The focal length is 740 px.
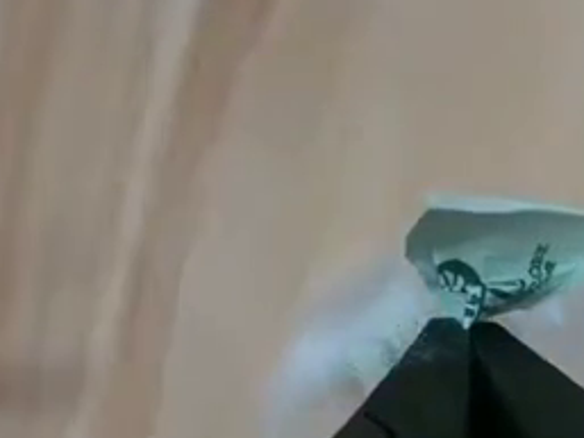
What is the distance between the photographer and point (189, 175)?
0.703 ft

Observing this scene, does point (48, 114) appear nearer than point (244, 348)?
Yes

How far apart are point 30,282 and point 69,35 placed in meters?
0.071

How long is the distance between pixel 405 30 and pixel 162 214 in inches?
3.39

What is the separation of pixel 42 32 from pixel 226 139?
0.175ft

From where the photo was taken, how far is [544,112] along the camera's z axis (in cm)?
21.2

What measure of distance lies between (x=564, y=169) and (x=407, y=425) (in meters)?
0.167

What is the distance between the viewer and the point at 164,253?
22.1 cm

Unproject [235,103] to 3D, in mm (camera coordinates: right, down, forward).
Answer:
(-15, -32, 208)

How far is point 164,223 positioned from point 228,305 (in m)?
0.031

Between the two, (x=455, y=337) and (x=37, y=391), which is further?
(x=37, y=391)

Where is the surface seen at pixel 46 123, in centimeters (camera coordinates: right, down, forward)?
(-6.4, -2.5, 20.8)

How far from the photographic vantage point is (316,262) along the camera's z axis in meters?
0.223

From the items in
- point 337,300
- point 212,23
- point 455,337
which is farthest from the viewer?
point 337,300

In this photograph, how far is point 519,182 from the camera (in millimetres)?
219

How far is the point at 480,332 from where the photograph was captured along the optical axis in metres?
0.098

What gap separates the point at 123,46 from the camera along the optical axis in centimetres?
20.3

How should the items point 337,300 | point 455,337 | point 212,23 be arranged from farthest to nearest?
point 337,300
point 212,23
point 455,337

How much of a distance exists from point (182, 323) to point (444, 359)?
149 mm

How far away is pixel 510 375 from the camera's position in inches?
3.21

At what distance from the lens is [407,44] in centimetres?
20.5

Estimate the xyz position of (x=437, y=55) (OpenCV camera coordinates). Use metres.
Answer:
(0.042, -0.046, 0.206)
